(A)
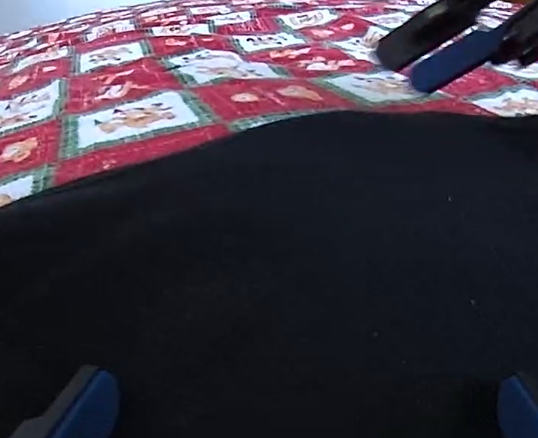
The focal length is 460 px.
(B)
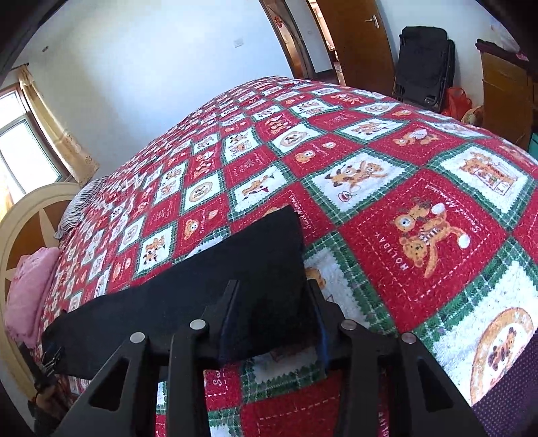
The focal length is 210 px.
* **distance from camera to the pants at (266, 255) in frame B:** 15.2 cm
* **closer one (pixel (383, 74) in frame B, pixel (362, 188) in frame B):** pixel (362, 188) in frame B
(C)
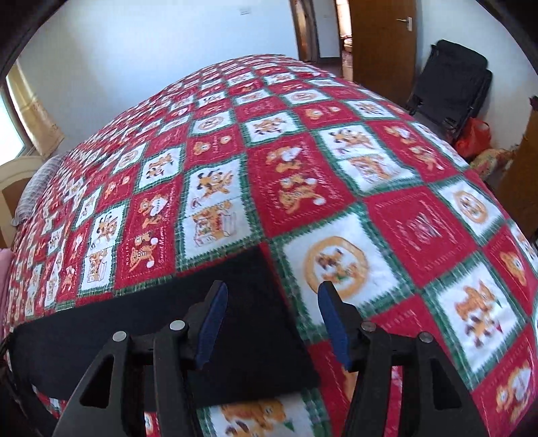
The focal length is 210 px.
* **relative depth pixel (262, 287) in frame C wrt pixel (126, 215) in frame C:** -9.1 cm
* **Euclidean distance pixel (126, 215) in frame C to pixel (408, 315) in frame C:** 35.2 cm
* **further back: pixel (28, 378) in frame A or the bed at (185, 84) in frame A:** the bed at (185, 84) in frame A
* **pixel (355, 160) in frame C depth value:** 22.7 cm
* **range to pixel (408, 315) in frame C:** 11.9 cm
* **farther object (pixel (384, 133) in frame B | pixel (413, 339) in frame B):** pixel (384, 133) in frame B
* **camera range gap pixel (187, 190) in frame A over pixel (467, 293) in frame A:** 3.1 cm
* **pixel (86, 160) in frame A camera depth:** 23.0 cm
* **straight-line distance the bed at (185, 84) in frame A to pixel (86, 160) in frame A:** 14.6 cm
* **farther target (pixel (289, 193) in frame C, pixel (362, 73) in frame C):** pixel (362, 73) in frame C
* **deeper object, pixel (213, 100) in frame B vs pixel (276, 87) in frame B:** pixel (213, 100) in frame B
